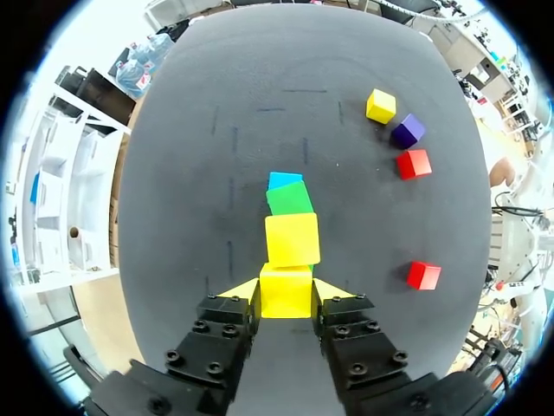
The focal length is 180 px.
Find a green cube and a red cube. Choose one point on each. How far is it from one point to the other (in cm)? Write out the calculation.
Green cube: at (287, 199), depth ~ 13.6 cm
Red cube: at (424, 273), depth ~ 15.3 cm
Gap in the image plane ~ 17.4 cm
Depth gap = 15.3 - 13.6 = 1.7 cm
Distance = sqrt(gap in the image plane**2 + depth gap**2) = sqrt(17.4**2 + 1.7**2) = 17.5 cm
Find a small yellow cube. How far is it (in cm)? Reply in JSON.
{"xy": [286, 286], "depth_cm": 9.8}
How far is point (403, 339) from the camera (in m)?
0.17
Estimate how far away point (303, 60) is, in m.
0.21
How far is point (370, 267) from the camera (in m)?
0.19
